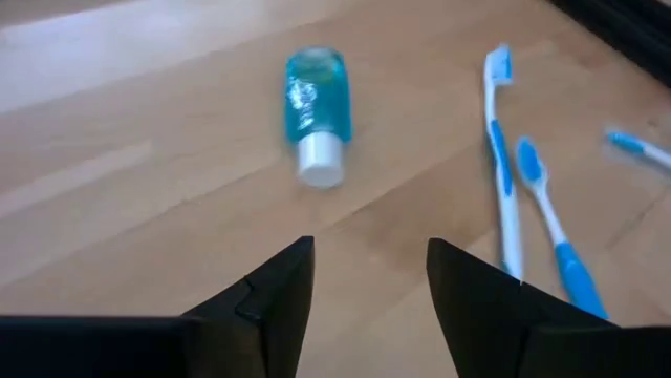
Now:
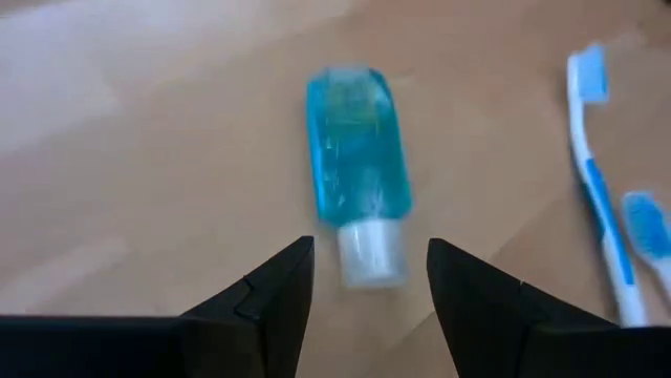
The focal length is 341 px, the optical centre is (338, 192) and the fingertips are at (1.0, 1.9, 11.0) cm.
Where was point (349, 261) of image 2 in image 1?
[303, 161]
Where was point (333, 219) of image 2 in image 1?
[295, 138]
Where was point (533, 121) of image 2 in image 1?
[455, 95]
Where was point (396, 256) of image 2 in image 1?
[338, 158]
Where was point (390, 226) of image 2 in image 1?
[333, 138]
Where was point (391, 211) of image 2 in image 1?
[335, 130]
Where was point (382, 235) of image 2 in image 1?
[325, 143]
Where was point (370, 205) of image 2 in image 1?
[320, 126]
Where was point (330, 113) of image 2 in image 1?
[301, 75]
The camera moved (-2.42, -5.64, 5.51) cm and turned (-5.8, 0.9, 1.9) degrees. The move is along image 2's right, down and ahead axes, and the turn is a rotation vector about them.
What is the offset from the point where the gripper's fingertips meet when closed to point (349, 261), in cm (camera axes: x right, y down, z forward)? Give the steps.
In image 1: (303, 161)
Lens distortion: small
With the camera's turn undone = (303, 161) rotated by (5.8, -0.9, -1.9) degrees = (295, 127)
Disparity in y = 127 - 261 = -134 px
Pixels from centre = 127 - 192 = -65 px
Depth = (focal length × move down - pixels from centre × move ahead) / disparity = (341 × (-5.64) - (-65) × 5.51) / (-134) = (-1923.24 - (-358.15)) / (-134) = -1565.09 / (-134) = 11.7 cm
Right of the camera = (x - centre x) × depth / focal length = (349 - 338) × 11.7 / 341 = 0.4 cm
Down from the camera = (y - centre y) × depth / focal length = (261 - 192) × 11.7 / 341 = 2.4 cm
From the fingertips = (right, down, depth) - fingertips = (0.4, 2.4, 11.7) - (1.0, 1.9, 11.0) = (-0.6, 0.5, 0.7) cm
Between the fingers? yes
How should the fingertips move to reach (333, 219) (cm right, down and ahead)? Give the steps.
In image 1: (295, 138)
Lens distortion: small
With the camera's turn undone = (295, 138) rotated by (5.8, -0.9, -1.9) degrees = (286, 103)
Disparity in y = 103 - 219 = -116 px
Pixels from centre = 103 - 192 = -89 px
Depth = (focal length × move down - pixels from centre × move ahead) / disparity = (341 × (-5.64) - (-89) × 5.51) / (-116) = (-1923.24 - (-490.39)) / (-116) = -1432.85 / (-116) = 12.4 cm
Right of the camera = (x - centre x) × depth / focal length = (333 - 338) × 12.4 / 341 = -0.2 cm
Down from the camera = (y - centre y) × depth / focal length = (219 - 192) × 12.4 / 341 = 1.0 cm
From the fingertips = (right, down, depth) - fingertips = (-0.2, 1.0, 12.4) - (1.0, 1.9, 11.0) = (-1.2, -0.9, 1.4) cm
Between the fingers? no
